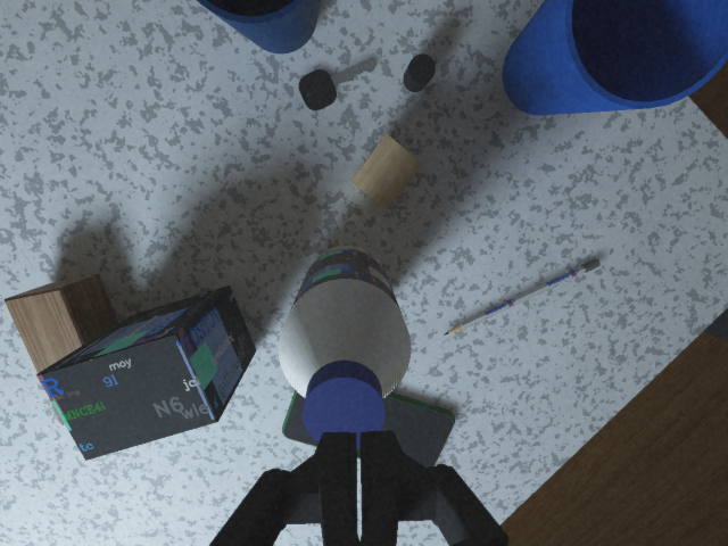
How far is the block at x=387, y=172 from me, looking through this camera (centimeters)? 24.4 centimeters
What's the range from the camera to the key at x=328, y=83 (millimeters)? 263 millimeters
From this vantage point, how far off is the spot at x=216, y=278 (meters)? 0.296 meters
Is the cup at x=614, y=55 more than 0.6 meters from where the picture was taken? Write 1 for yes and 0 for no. 0
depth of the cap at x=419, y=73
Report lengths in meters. 0.242 meters
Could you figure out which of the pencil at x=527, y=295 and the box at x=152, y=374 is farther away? The pencil
